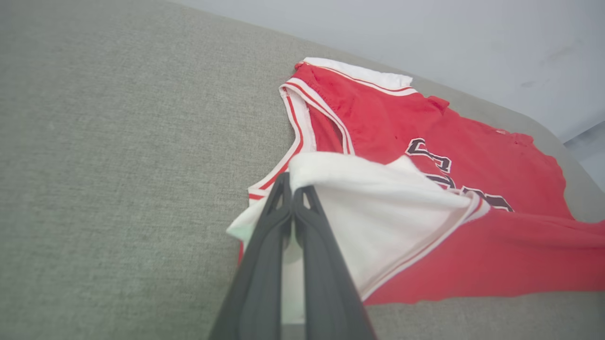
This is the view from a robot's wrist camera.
Input: Which is nearer in depth, point (366, 113) or point (306, 30)?
Output: point (366, 113)
Input: Which is nearer in depth, point (460, 259) or point (217, 27)?
Output: point (460, 259)
Input: Which is nearer in depth, point (97, 92) or point (49, 21)?
Output: point (97, 92)
Input: How far from the camera would you say point (426, 290) is (centimetres)?
Output: 18.0 cm
